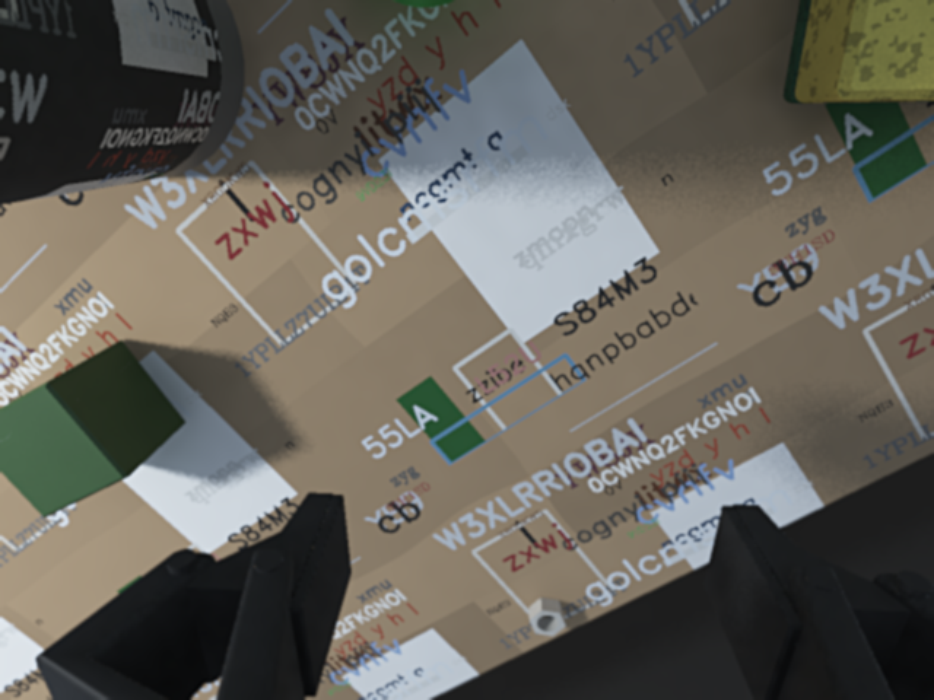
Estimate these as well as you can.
Input: The cube at <83, 429>, left of the hand or right of it? Answer in a sentence.
Output: Relative to the gripper, the cube at <83, 429> is on the left.
Input: Compared with the jaws, is the nut on the left or the right? Answer in a sentence.
Output: The lateral correction needed for the nut is to the right.
Input: how should the end effector move to reach the spot at pixel <645, 3>, relative to itself
(Unit: centimeters) Answer in a sentence.
Output: Your fingertips get to the spot at pixel <645, 3> if you move the hand 3.2 centimeters to the right, 10.9 centimeters up and 8.6 centimeters forward.
Input: lateral/vertical alignment correction for the spot at pixel <599, 232>
(Unit: centimeters) Answer in a sentence.
Output: To line the gripper up with the spot at pixel <599, 232>, it should move 2.5 centimeters to the right and 4.7 centimeters up.
Input: Could you estimate how far the spot at pixel <54, 359> is from the fingertips of the gripper? (Unit: centimeters) Answer in a sentence.
Output: Distance from the claw tips to the spot at pixel <54, 359> is estimated at 18.6 centimeters.
